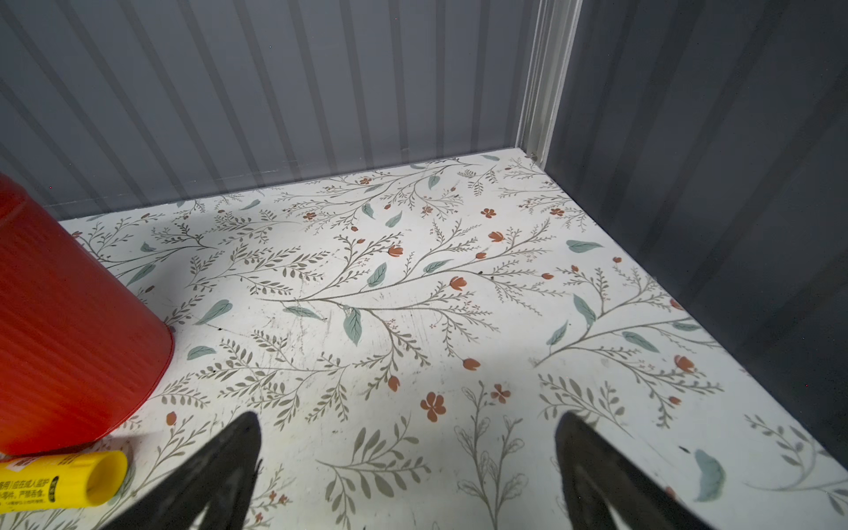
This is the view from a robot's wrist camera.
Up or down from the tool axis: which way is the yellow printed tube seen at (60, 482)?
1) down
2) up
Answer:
1
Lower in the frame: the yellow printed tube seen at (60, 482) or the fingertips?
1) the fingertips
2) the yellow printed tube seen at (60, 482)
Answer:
2
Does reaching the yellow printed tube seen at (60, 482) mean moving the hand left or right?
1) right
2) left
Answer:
2
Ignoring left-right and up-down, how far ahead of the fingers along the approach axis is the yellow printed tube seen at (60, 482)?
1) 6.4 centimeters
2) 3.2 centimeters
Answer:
2
